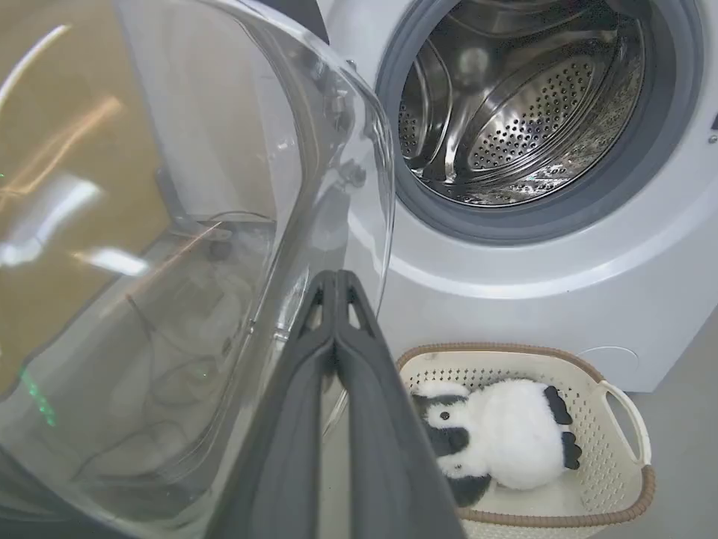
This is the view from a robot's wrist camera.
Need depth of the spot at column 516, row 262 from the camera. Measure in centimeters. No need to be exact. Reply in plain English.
The camera sees the spot at column 516, row 262 at a depth of 52cm.

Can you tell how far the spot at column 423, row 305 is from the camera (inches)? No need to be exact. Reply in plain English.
The spot at column 423, row 305 sits 22in from the camera.

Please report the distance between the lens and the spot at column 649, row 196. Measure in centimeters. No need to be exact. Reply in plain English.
In this image, the depth of the spot at column 649, row 196 is roughly 44cm.

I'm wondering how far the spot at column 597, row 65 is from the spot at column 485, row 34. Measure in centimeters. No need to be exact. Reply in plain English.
Between the spot at column 485, row 34 and the spot at column 597, row 65, the distance is 21cm.

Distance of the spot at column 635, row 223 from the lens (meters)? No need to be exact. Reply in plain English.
The depth of the spot at column 635, row 223 is 0.46m.

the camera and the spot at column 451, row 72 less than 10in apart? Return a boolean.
False

